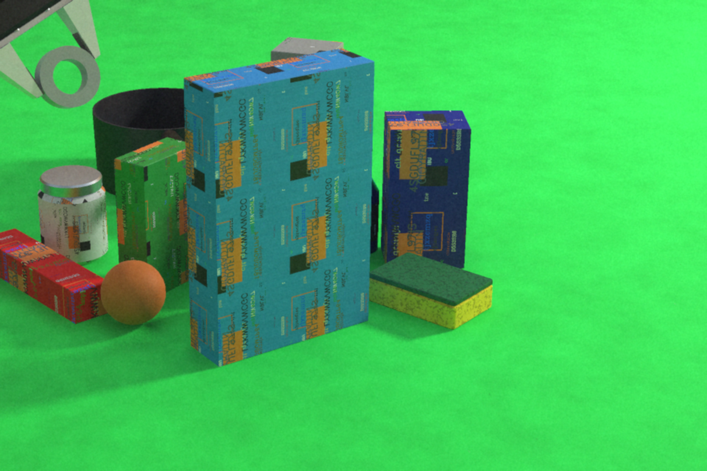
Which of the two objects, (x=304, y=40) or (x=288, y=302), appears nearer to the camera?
(x=288, y=302)

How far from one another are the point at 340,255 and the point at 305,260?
1.72 inches

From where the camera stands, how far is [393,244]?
170.8 centimetres

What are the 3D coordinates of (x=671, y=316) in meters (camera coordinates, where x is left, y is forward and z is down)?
(-0.338, 1.624, 0.086)

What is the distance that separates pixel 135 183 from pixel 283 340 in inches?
8.98

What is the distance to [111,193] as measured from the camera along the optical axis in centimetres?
191.7

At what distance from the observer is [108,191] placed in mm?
1920

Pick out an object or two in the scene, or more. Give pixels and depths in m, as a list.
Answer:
- jar (74, 213): 1.685 m
- sponge (430, 290): 1.593 m

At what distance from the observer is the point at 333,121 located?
4.864 feet

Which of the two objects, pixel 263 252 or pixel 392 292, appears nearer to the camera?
pixel 263 252

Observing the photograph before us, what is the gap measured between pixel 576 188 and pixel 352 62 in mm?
570

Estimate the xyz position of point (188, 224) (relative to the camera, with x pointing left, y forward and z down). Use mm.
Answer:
(160, 1484, -10)

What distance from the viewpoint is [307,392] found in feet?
4.776

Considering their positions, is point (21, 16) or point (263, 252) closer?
point (21, 16)

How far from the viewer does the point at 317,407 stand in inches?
56.30

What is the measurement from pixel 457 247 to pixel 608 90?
2.396ft

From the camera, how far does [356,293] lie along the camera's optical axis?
1576 mm

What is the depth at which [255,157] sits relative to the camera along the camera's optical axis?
1.441m
